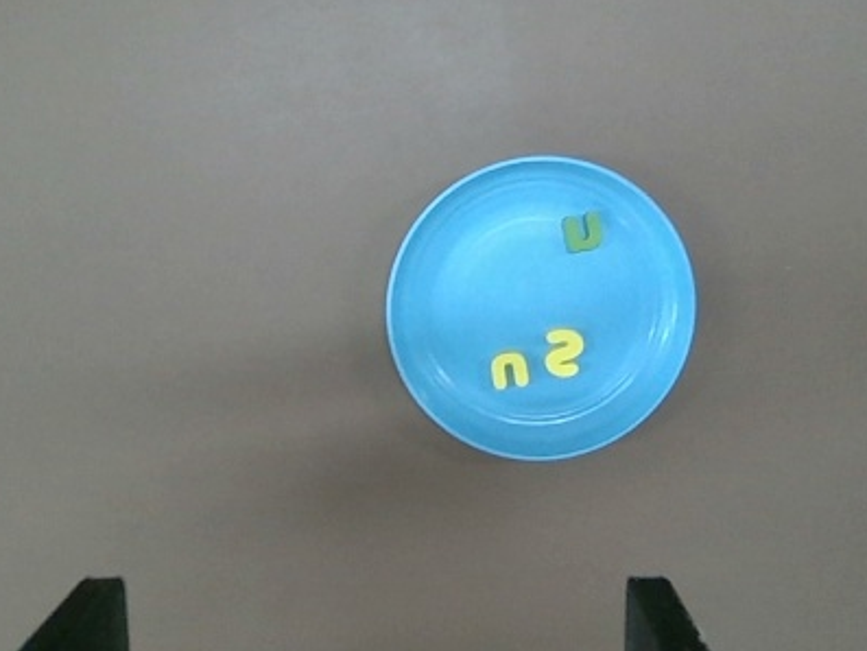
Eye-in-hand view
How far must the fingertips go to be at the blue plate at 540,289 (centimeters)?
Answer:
From the end effector fingertips to the blue plate at 540,289 it is 40.5 cm.
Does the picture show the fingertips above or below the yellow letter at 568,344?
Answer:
In the picture, the fingertips are below the yellow letter at 568,344.
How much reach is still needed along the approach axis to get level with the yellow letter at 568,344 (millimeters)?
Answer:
The remaining forward travel before the fingers are even with the yellow letter at 568,344 is 395 mm.
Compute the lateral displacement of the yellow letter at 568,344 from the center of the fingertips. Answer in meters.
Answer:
For the fingers to line up with the yellow letter at 568,344, the hand should shift 0.099 m right.
